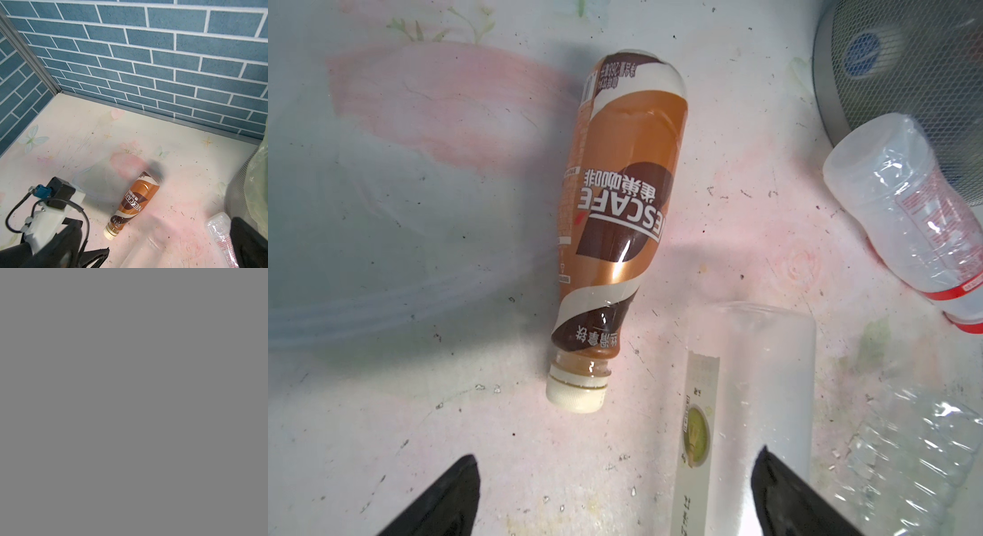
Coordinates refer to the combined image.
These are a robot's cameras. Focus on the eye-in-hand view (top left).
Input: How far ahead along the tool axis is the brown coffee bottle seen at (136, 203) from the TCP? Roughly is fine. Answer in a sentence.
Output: The approach-axis offset between the TCP and the brown coffee bottle seen at (136, 203) is 192 millimetres.
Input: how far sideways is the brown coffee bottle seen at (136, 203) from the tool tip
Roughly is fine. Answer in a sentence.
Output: To line the gripper up with the brown coffee bottle seen at (136, 203), it needs to move 37 millimetres to the left.
